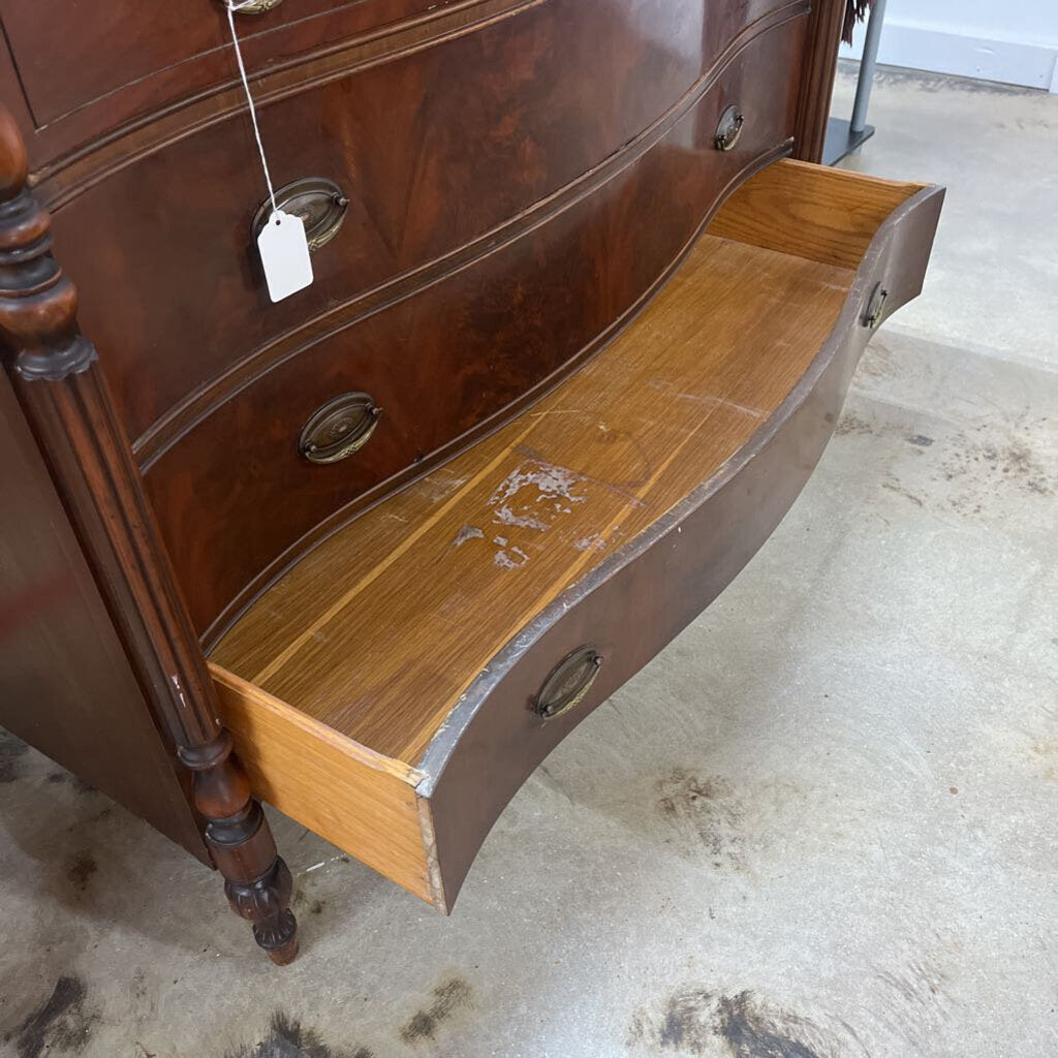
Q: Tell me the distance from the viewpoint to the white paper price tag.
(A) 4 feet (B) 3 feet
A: A
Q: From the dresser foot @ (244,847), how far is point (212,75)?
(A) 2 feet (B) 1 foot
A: A
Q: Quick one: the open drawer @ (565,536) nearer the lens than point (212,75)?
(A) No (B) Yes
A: A
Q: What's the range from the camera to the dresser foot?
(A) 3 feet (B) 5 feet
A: B
